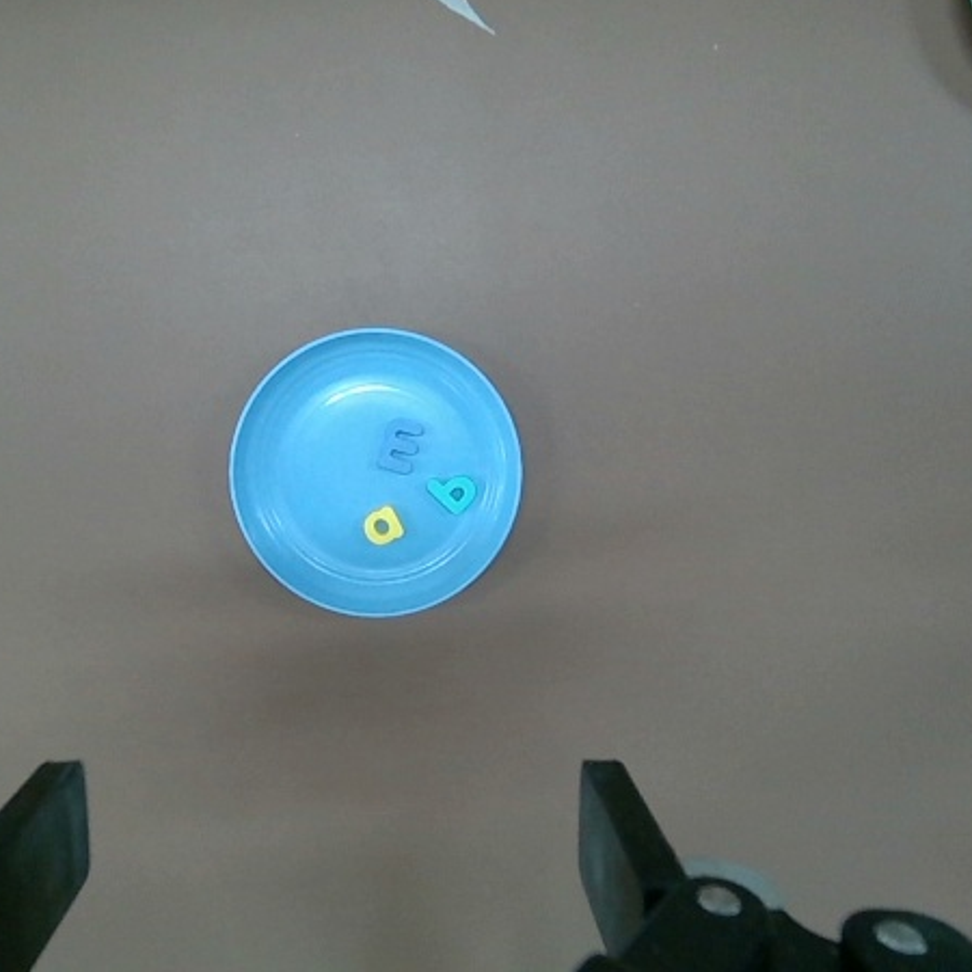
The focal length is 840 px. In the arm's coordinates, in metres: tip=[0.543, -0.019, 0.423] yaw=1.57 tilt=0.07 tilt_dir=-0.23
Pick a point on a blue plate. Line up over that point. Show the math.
Blue plate: at (374, 459)
Where the gripper would land: (383, 460)
Gap right in the image ≈ -0.007 m
Gap up in the image ≈ 0.001 m
Image right, in the arm's axes = (cos(yaw), sin(yaw)) = (cos(1.57), sin(1.57)) = (0.001, 1.000)
Image up, in the arm's axes = (-sin(yaw), cos(yaw)) = (-1.000, 0.001)
Move = gap right × image right + gap up × image up = -0.007 × (0.001, 1.000) + 0.001 × (-1.000, 0.001) = (-0.001, -0.007) m
New position = tip + move = (0.543, -0.019) + (-0.001, -0.007) = (0.542, -0.026) m
Distance to move = √((-0.001)² + (-0.007)²) = 0.007 m
Lined up before the move (within 0.02 m)? 0.007 < 0.02, so yes
